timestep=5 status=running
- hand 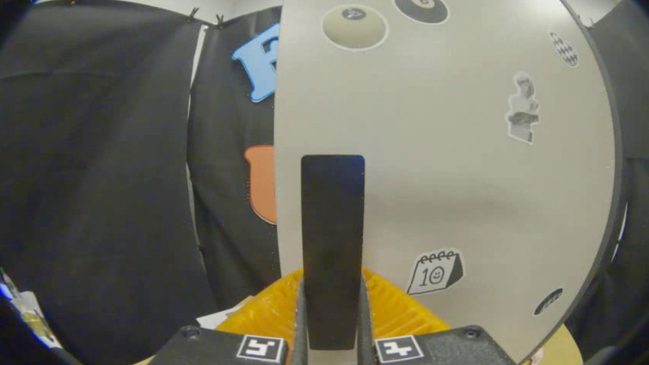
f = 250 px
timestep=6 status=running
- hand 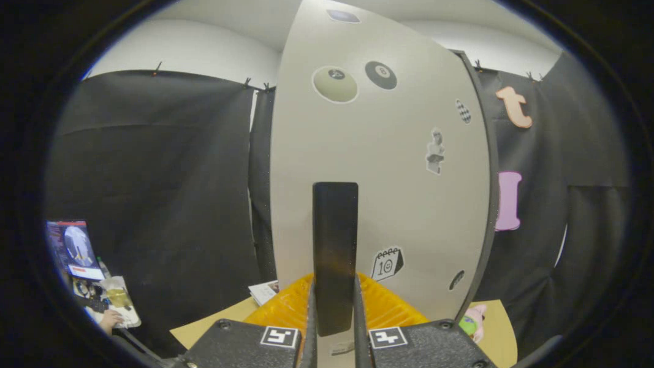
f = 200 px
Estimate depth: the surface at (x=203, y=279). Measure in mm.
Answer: Somewhere near 912 millimetres.
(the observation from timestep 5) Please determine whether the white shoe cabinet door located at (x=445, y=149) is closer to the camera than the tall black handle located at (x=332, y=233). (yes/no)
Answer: No.
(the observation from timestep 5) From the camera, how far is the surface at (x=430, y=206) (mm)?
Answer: About 171 millimetres from the camera.
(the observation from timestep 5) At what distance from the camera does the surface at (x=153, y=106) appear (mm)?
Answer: 894 millimetres, roughly.
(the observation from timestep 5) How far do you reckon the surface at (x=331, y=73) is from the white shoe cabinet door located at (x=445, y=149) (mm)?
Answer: Somewhere around 104 millimetres.
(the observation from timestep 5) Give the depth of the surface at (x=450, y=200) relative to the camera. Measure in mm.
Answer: Estimated at 170 millimetres.
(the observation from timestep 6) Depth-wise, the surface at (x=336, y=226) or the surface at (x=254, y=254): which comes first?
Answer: It's the surface at (x=336, y=226).
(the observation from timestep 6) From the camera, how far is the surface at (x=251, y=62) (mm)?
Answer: It's about 1240 millimetres away.
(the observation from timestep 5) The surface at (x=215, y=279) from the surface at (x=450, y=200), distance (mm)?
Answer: Around 1331 millimetres.
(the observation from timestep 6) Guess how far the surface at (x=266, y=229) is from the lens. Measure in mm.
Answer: Close to 1209 millimetres.
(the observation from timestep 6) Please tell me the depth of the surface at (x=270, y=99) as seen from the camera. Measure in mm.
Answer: Around 1243 millimetres.
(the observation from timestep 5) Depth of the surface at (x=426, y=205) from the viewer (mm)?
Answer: It's about 171 millimetres away.
